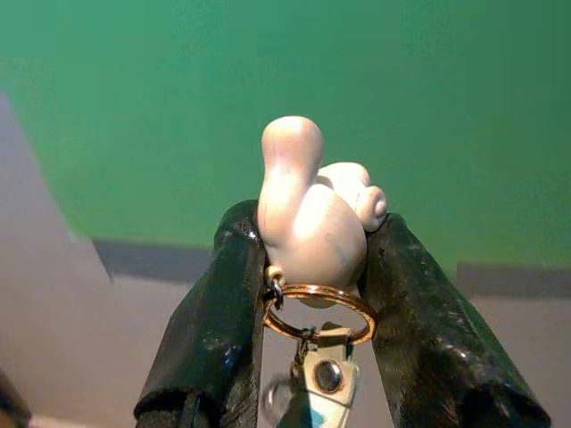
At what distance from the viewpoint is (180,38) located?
0.249 m

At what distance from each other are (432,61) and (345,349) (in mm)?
204

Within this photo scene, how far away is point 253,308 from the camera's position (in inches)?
2.54

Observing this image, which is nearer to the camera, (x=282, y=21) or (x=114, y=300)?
(x=282, y=21)

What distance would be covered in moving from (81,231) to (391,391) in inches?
15.43

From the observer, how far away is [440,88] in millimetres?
235

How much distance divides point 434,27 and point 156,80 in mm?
195

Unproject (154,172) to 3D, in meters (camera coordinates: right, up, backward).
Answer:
(-0.114, 0.032, -0.315)

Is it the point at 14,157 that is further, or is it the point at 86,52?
the point at 14,157

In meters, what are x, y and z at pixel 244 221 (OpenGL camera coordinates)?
(-0.009, -0.003, -0.083)

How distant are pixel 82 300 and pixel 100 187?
216mm

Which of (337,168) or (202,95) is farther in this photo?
(202,95)

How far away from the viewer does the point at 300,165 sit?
8.0 centimetres

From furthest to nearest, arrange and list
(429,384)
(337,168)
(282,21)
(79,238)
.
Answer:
(79,238) > (282,21) > (337,168) > (429,384)

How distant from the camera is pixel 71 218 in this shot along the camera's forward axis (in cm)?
37.2

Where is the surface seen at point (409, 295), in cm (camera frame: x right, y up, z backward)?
(2.3, -1.6, -6.7)

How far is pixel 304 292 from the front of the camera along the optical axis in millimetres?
78

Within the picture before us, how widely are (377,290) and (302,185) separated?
2.9 cm

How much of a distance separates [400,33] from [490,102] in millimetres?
75

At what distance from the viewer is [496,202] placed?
0.271m

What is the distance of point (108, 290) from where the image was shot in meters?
0.449

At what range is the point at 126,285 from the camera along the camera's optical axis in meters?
0.436

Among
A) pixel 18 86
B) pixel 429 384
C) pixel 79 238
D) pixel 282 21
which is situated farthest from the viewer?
pixel 79 238
